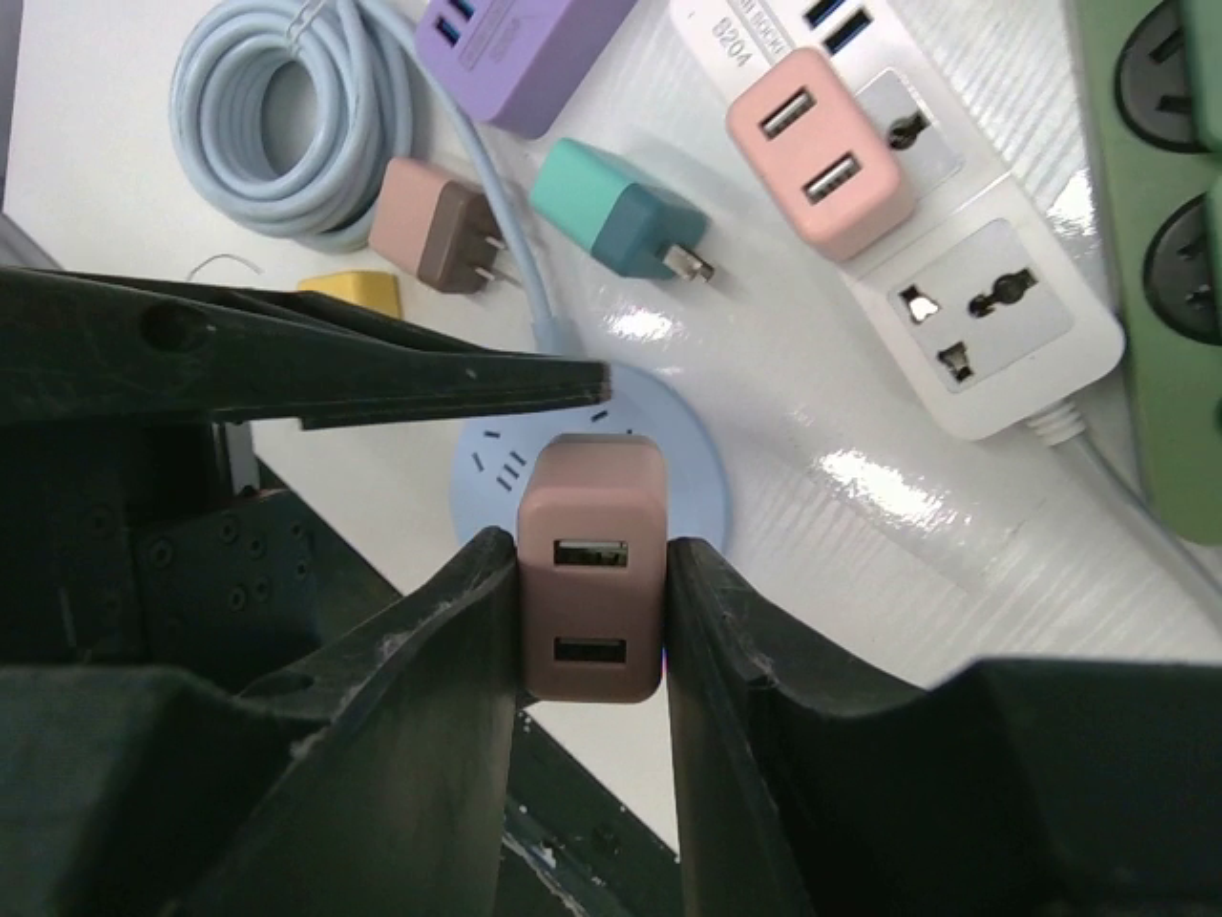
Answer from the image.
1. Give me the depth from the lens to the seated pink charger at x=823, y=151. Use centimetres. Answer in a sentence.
From the viewpoint of this photo, the seated pink charger at x=823, y=151 is 16.4 cm away.
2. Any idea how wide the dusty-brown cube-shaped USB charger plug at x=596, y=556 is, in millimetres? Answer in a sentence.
The real-world width of the dusty-brown cube-shaped USB charger plug at x=596, y=556 is close to 25 mm.
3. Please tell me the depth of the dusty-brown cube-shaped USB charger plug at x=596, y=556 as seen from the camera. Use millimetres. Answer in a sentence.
The distance from the camera to the dusty-brown cube-shaped USB charger plug at x=596, y=556 is 128 mm.
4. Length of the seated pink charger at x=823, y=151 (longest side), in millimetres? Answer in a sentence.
Along its longest axis, the seated pink charger at x=823, y=151 measures 48 mm.
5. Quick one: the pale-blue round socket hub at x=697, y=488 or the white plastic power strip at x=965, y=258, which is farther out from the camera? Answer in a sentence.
Of the white plastic power strip at x=965, y=258 and the pale-blue round socket hub at x=697, y=488, the camera is farther from the pale-blue round socket hub.
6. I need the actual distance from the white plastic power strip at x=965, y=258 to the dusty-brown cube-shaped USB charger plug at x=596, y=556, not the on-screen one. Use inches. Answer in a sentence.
The direct distance between the white plastic power strip at x=965, y=258 and the dusty-brown cube-shaped USB charger plug at x=596, y=556 works out to 5.3 in.
